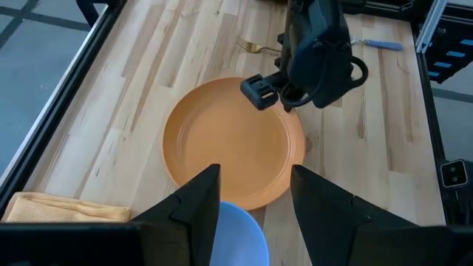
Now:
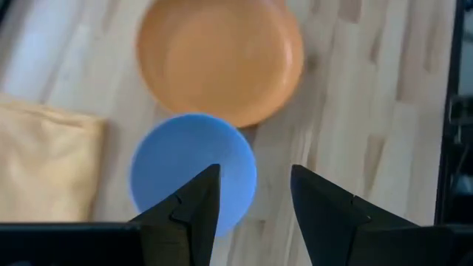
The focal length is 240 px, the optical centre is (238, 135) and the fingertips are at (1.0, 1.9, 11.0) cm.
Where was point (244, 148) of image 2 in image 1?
[255, 229]
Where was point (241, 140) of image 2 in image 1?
[251, 222]
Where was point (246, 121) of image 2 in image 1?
[255, 205]
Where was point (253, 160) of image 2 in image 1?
[263, 242]
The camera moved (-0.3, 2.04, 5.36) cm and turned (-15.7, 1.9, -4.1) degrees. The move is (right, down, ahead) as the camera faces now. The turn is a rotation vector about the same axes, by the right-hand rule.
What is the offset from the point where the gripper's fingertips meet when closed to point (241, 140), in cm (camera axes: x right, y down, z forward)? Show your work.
Match in image 1: (251, 222)
Lens distortion: small
Without the rotation = (251, 222) rotated by (15.7, -1.9, 4.1) degrees = (239, 153)
Disparity in y = 153 − 140 = 13 px
Pixels from centre = 153 − 135 = 18 px
Depth = (focal length × move down − pixels from centre × move ahead) / disparity = (240 × 2.04 − 18 × 5.36) / 13 = (489.6 − 96.48) / 13 = 393.12 / 13 = 30.2 cm
Right of the camera = (x − centre x) × depth / focal length = (241 − 238) × 30.2 / 240 = 0.4 cm
Down from the camera = (y − centre y) × depth / focal length = (140 − 135) × 30.2 / 240 = 0.6 cm
Offset = (right, down, depth) − fingertips = (0.4, 0.6, 30.2) − (1.0, 1.9, 11.0) = (-0.6, -1.3, 19.2) cm
Between the fingers? no
